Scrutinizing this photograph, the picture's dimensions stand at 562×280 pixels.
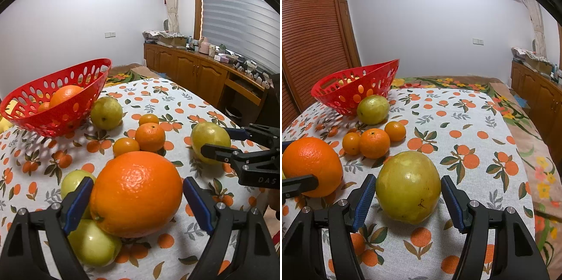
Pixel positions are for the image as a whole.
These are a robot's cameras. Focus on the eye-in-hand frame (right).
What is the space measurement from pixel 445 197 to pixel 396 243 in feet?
0.236

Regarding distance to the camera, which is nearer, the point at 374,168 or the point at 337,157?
the point at 337,157

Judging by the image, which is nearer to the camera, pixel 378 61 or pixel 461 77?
pixel 461 77

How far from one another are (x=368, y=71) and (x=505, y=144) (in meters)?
0.426

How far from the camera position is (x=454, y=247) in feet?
0.318

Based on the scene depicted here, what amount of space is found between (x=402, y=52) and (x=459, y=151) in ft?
6.990

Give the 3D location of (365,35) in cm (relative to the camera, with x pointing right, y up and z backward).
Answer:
(-86.5, 175.0, -153.9)

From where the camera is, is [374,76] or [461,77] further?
[461,77]

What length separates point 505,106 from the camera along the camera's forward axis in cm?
81.6

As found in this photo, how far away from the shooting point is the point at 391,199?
0.297 feet

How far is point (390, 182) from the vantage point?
96 mm

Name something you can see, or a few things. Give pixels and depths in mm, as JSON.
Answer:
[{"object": "yellow-green fruit", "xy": [408, 186], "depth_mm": 93}]

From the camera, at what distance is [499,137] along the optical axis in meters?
0.205

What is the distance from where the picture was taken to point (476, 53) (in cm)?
158.0

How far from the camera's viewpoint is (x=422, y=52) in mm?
1726

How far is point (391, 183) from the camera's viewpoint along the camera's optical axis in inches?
3.74

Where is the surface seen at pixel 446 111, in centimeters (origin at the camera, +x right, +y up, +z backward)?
(5.2, 6.1, -27.5)

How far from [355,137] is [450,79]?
127.0 centimetres
